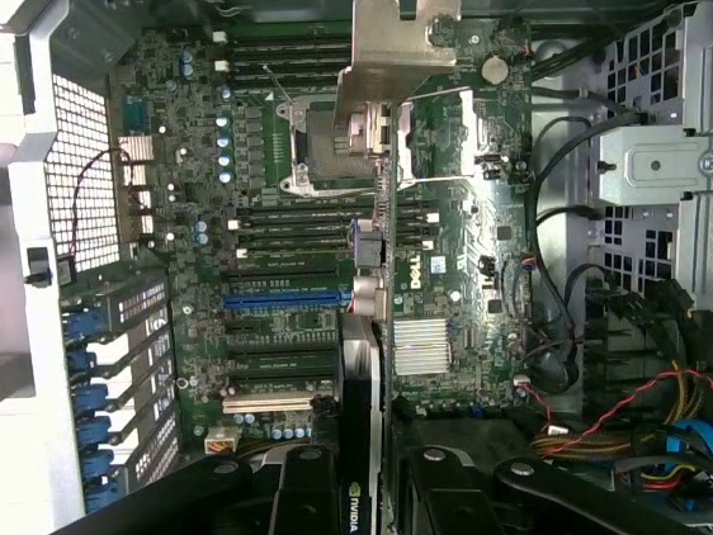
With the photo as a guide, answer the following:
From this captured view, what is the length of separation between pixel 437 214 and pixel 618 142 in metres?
0.126

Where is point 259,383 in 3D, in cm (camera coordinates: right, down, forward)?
(-7.8, 9.3, 39.7)

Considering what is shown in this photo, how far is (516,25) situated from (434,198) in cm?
14.2

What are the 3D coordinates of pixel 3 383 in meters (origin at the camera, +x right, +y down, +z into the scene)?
(-0.272, 0.089, 0.372)

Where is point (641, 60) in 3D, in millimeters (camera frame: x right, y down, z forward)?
(197, -144, 348)

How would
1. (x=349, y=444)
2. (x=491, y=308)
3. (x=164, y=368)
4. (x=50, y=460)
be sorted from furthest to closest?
(x=491, y=308)
(x=164, y=368)
(x=50, y=460)
(x=349, y=444)

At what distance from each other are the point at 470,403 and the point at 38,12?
38.3 cm

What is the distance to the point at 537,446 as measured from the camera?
0.349m

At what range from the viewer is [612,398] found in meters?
0.342

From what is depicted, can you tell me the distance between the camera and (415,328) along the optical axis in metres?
0.395

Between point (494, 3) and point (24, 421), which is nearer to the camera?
point (494, 3)

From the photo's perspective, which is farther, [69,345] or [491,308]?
[491,308]

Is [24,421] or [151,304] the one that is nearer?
[151,304]

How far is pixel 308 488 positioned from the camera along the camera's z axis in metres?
0.091

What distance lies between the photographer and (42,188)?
226 mm

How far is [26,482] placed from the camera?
0.418 meters

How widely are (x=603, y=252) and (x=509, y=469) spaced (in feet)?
1.160

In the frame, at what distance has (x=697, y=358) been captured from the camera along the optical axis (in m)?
0.325

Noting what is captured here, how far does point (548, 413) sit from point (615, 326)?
9.7 centimetres

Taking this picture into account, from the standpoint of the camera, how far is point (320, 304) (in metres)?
0.393

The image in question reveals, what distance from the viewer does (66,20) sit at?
0.236 m

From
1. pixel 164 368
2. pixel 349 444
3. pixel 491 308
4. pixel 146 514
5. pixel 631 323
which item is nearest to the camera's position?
pixel 146 514

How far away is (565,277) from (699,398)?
0.418 feet
